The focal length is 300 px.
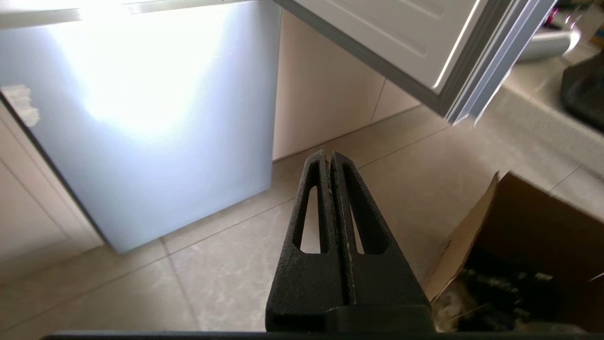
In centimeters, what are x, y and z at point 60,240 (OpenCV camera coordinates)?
(-77.0, 22.6, 96.2)

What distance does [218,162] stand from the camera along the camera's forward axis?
1.02m

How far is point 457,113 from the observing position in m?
0.47

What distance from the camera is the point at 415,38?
0.46 metres

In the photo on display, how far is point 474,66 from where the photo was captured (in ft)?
1.37

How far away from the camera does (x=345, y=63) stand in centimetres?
119.6

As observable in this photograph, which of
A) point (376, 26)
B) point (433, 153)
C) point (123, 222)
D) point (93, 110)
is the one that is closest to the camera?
point (376, 26)

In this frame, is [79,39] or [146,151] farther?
[146,151]

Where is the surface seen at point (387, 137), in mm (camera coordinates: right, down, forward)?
(461, -171, 1640)

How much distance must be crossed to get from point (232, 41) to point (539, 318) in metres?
1.41

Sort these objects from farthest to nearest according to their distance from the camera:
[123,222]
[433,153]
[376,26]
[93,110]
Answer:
[433,153], [123,222], [93,110], [376,26]

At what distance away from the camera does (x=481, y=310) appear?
111.0 centimetres

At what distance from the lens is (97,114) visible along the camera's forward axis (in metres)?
0.70

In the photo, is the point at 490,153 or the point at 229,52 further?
the point at 490,153

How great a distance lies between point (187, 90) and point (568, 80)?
2.593 ft

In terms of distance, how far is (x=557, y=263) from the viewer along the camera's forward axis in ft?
3.71

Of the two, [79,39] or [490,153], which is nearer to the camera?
[79,39]

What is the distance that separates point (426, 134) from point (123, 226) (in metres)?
1.52

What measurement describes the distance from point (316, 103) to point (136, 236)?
823mm

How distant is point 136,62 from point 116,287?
0.74m

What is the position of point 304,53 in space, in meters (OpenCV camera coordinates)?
(0.007, -0.391, 1.029)

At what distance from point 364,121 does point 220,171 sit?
2.713 feet

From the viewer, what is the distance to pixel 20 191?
0.79 metres
